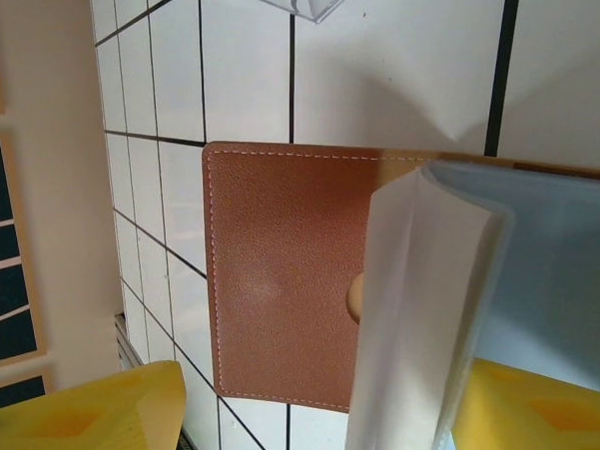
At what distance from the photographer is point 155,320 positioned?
442 mm

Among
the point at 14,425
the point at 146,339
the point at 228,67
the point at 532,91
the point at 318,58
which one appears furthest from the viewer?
the point at 146,339

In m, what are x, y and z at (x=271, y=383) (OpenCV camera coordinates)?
(-0.011, 0.062, 0.154)

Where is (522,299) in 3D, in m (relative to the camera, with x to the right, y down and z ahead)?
(0.055, 0.018, 0.095)

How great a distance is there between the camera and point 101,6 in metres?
0.43

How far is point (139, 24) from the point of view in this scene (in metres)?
0.34

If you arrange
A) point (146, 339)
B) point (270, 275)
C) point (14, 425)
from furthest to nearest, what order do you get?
point (146, 339) > point (270, 275) > point (14, 425)

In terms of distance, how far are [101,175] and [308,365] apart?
20.47 inches

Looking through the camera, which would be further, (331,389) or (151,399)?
(331,389)

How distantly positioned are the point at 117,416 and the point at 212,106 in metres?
0.22

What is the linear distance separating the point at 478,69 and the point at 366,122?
1.81 inches

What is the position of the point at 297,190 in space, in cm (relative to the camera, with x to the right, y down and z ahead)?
(-0.1, -1.1, 13.0)

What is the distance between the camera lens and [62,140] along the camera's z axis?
53.1cm

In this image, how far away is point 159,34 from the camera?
309 mm

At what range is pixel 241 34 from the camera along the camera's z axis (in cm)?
21.4

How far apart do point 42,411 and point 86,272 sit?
23.16 inches

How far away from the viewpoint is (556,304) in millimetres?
91

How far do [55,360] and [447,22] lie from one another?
687 millimetres

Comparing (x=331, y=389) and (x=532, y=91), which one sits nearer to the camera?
(x=532, y=91)

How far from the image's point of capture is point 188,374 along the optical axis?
14.75 inches

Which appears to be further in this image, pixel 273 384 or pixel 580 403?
pixel 273 384

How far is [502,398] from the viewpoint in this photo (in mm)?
67

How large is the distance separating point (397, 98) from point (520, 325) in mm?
84
